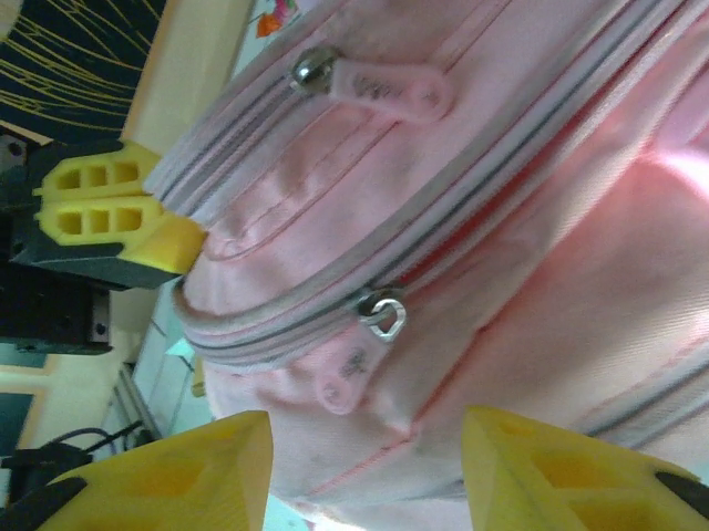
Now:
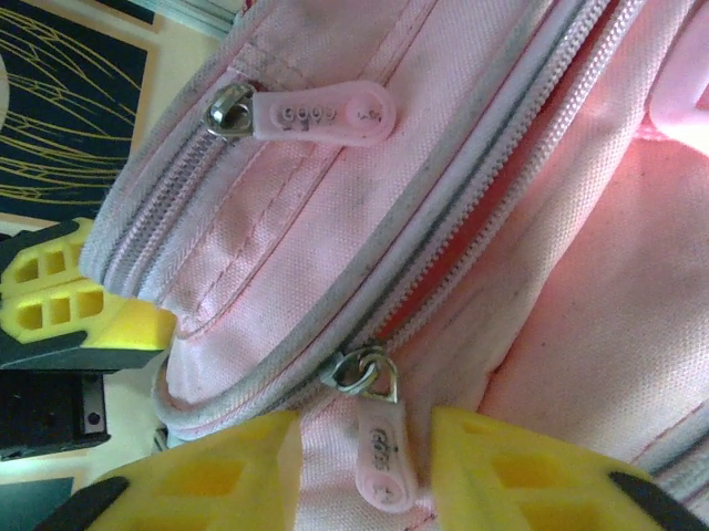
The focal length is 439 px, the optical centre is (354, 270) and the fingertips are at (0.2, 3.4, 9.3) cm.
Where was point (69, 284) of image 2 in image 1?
[110, 199]
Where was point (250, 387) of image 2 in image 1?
[285, 304]
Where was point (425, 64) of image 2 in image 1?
[481, 65]
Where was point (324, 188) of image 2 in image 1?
[374, 153]
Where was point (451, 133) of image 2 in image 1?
[492, 127]
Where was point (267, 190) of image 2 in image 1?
[326, 145]
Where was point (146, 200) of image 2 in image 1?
[225, 132]
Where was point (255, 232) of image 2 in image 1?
[307, 179]
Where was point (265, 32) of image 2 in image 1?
[352, 7]
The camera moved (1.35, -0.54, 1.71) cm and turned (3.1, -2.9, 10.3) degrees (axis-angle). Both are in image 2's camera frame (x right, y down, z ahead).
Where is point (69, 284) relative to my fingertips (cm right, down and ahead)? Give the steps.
In image 1: (110, 199)
Lens distortion: small
Corrected for the turn = (110, 199) rotated by (-3.1, 2.9, -10.3) degrees = (133, 266)
Disparity in x = 133 - 69 = 64 px
Pixels from centre = 133 - 354 = -221 px
Depth = (focal length * move right - pixels from centre * move ahead) / disparity = (439 * 1.35 - (-221) * 1.71) / 64 = (592.65 - (-377.91)) / 64 = 970.56 / 64 = 15.2 cm
Right of the camera = (x - centre x) * depth / focal length = (69 - 354) * 15.2 / 439 = -9.9 cm
Down from the camera = (y - centre y) * depth / focal length = (284 - 270) * 15.2 / 439 = 0.5 cm
Offset = (right, down, depth) - fingertips = (-9.9, 0.5, 15.2) - (0.2, 3.4, 9.3) = (-10.1, -2.9, 5.9) cm
Would the fingertips close on that exact spot? no
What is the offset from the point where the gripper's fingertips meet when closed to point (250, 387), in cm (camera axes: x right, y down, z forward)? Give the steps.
In image 1: (285, 304)
Lens distortion: small
Corrected for the turn = (285, 304) rotated by (-3.1, 2.9, -10.3) degrees = (316, 337)
Disparity in x = 316 - 250 = 66 px
Pixels from centre = 316 - 354 = -38 px
Depth = (focal length * move right - pixels from centre * move ahead) / disparity = (439 * 1.35 - (-38) * 1.71) / 66 = (592.65 - (-64.98)) / 66 = 657.63 / 66 = 10.0 cm
Right of the camera = (x - centre x) * depth / focal length = (250 - 354) * 10.0 / 439 = -2.4 cm
Down from the camera = (y - centre y) * depth / focal length = (387 - 270) * 10.0 / 439 = 2.7 cm
Offset = (right, down, depth) - fingertips = (-2.4, 2.7, 10.0) - (0.2, 3.4, 9.3) = (-2.6, -0.7, 0.7) cm
Would the fingertips close on that exact spot? maybe
